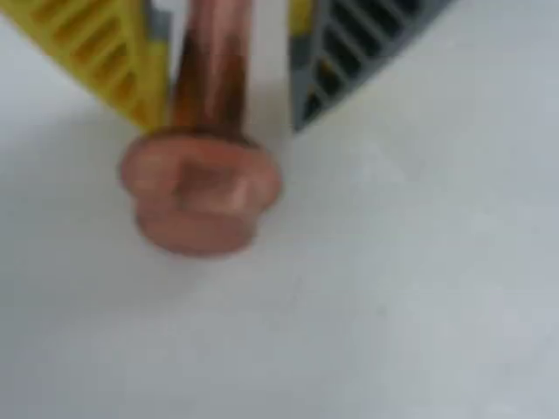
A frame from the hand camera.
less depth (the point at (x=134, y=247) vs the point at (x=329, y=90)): The point at (x=329, y=90)
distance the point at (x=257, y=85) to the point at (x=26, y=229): 0.088 metres
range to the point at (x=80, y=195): 0.128 metres
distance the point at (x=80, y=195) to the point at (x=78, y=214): 0.006 metres
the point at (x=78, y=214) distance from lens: 0.130 metres
